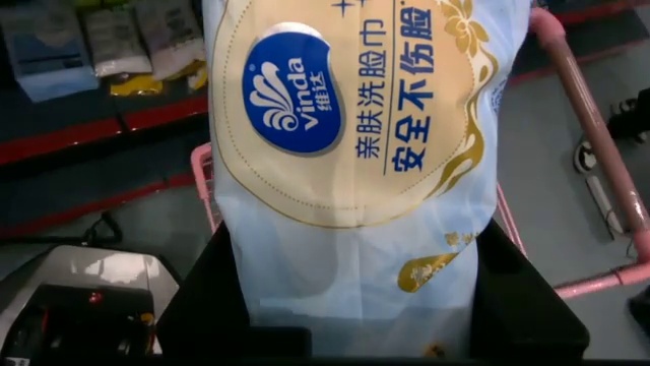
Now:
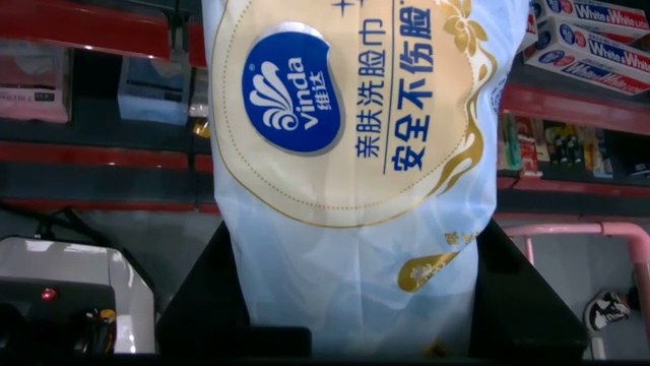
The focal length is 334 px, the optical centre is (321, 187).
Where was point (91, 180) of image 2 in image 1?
[55, 191]
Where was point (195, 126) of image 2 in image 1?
[111, 88]
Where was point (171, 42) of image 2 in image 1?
out of view
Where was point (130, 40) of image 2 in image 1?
out of view
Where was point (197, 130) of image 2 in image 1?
[115, 92]
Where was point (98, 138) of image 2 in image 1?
[19, 128]
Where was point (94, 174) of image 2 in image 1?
[55, 184]
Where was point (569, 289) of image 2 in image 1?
[549, 140]
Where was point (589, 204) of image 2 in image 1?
[540, 51]
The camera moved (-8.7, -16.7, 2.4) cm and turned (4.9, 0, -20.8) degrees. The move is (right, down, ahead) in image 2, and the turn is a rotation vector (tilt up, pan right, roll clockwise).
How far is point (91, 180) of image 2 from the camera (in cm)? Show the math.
Same point in image 1: (55, 191)
Lens distortion: small
With the camera's turn undone = (55, 191) rotated by (-4.9, 0, 20.8) degrees = (68, 125)
Shift in y = 125 - 180 = -55 px
Pixels from centre = 125 - 187 = -62 px
Depth = (focal length * move down - pixels from centre * move ahead) / shift = (334 * (-16.7) - (-62) * 2.4) / (-55) = (-5577.8 - (-148.8)) / (-55) = -5429 / (-55) = 98.7 cm
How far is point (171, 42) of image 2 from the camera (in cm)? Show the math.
Same point in image 1: out of view, so can't triangulate
Depth ≈ 29.7 cm
